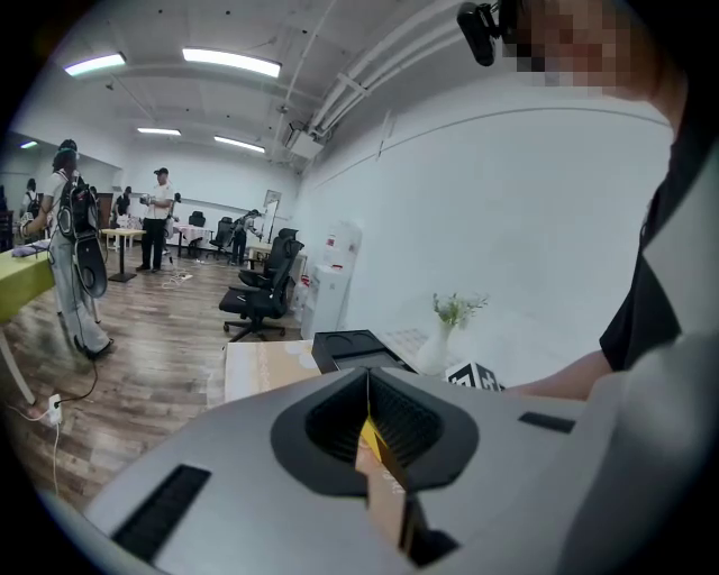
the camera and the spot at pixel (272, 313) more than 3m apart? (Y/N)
N

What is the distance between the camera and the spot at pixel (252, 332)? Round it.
1.6m

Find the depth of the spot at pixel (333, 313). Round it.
1.7m

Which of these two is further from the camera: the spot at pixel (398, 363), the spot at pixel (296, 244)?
The spot at pixel (296, 244)

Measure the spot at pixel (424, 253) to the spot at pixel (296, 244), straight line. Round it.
1.1m

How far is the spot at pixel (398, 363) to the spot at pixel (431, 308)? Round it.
0.6m

